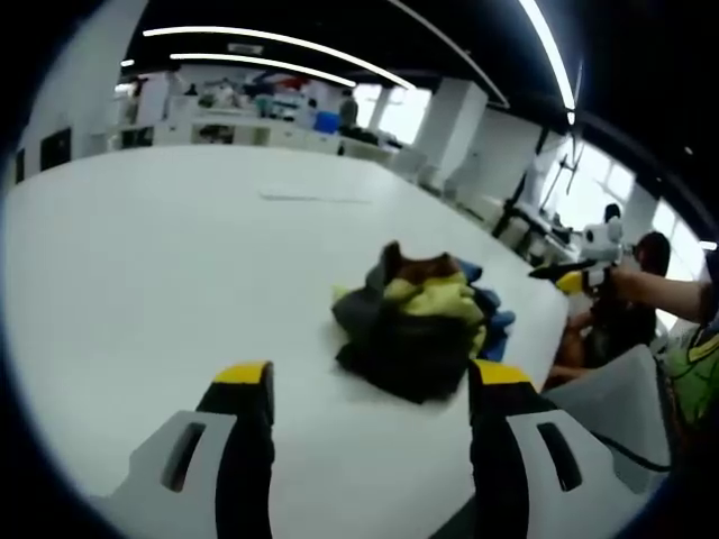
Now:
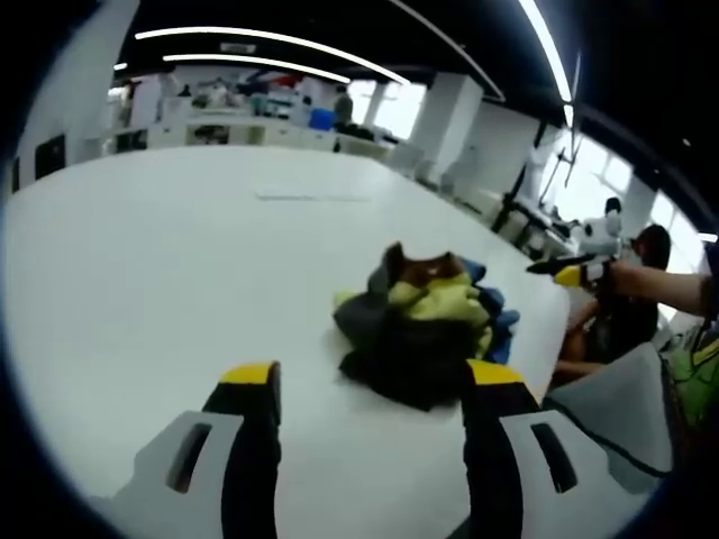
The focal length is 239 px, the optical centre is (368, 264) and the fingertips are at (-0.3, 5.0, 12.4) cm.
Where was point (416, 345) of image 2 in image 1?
[411, 339]
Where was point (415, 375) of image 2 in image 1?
[409, 368]
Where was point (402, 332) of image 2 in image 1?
[398, 327]
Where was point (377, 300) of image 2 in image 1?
[374, 295]
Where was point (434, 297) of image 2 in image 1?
[429, 294]
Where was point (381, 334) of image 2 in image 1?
[377, 327]
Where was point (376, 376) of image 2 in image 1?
[372, 369]
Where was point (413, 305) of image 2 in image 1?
[409, 301]
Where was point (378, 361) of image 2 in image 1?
[374, 353]
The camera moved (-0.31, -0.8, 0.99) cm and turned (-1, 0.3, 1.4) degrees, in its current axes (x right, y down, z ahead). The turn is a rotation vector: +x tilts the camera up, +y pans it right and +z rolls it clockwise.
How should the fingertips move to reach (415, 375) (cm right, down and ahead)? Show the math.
In image 1: (409, 368)
Lens distortion: too large to triangulate
Depth ≈ 19.3 cm
Right of the camera ≈ 4.1 cm
Down from the camera ≈ 9.9 cm
From the fingertips = (right, down, depth) - fingertips = (4.1, 9.9, 19.3) - (-0.3, 5.0, 12.4) = (4.4, 4.9, 6.9) cm
Between the fingers? no
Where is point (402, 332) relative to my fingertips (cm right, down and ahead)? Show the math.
In image 1: (398, 327)
Lens distortion: too large to triangulate
Depth ≈ 20.6 cm
Right of the camera ≈ 3.0 cm
Down from the camera ≈ 6.1 cm
From the fingertips = (right, down, depth) - fingertips = (3.0, 6.1, 20.6) - (-0.3, 5.0, 12.4) = (3.3, 1.1, 8.2) cm
Between the fingers? no
